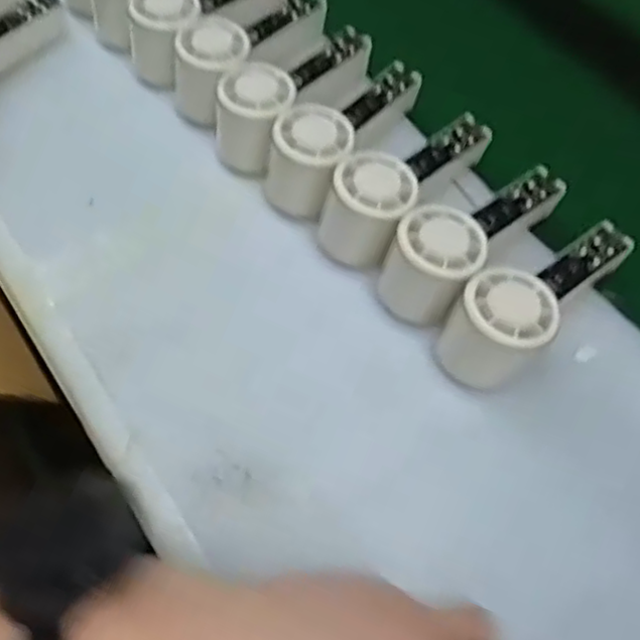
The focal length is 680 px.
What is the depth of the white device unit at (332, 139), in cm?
51.0
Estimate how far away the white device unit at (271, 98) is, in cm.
52.9
